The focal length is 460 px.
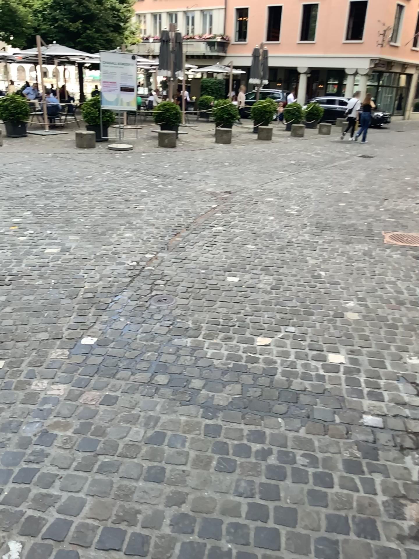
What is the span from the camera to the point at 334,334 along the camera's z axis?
3.17m

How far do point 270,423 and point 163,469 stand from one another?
1.93 ft

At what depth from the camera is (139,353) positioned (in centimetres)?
286

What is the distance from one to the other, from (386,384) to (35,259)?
3.27m

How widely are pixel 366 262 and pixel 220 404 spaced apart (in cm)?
278

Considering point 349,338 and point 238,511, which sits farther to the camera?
point 349,338

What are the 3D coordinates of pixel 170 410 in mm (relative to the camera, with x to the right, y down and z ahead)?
(-194, 691, 2338)

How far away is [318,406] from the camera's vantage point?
94.3 inches

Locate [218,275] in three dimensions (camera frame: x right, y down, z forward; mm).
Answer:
(86, 16, 4152)

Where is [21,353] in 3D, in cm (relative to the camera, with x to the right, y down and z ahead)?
(-113, 49, 281)

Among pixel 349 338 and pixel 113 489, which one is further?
pixel 349 338

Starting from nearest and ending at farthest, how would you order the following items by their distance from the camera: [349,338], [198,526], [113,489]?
[198,526] → [113,489] → [349,338]

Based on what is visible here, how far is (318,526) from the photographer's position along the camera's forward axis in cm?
171

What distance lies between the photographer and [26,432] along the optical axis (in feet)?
7.01

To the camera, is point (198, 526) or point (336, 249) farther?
point (336, 249)

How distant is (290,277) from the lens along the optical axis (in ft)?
13.6

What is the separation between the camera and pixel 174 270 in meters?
4.23

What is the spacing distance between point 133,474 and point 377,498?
3.23 ft

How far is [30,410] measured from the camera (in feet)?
7.53

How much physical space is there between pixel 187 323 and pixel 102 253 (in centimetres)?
170

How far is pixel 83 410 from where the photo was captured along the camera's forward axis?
2.31m

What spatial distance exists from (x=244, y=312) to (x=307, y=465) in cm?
157

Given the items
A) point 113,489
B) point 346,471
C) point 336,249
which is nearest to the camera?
point 113,489
